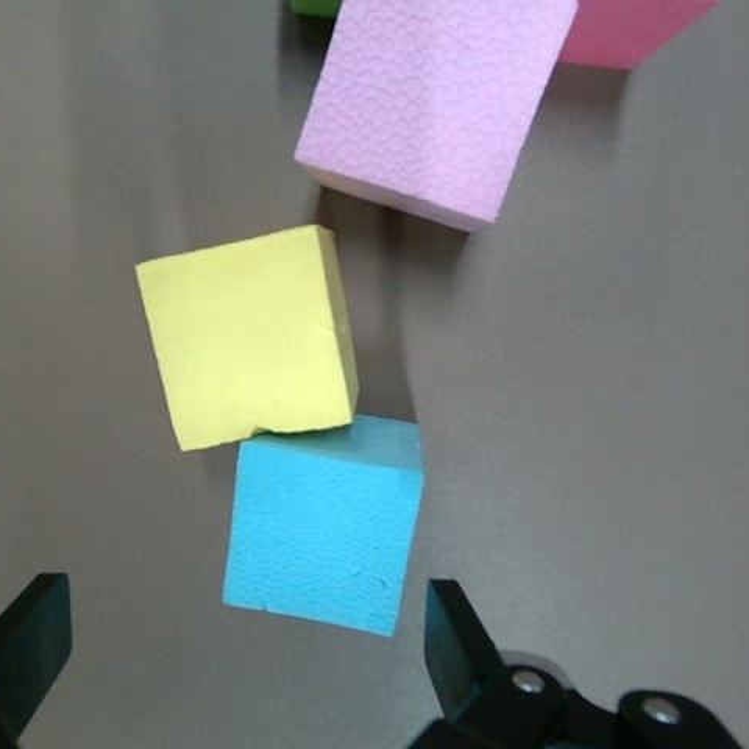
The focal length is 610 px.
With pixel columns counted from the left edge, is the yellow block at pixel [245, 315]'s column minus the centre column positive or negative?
negative
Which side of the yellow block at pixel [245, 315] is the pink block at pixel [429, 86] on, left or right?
right
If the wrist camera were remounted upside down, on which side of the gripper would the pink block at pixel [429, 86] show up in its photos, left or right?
left
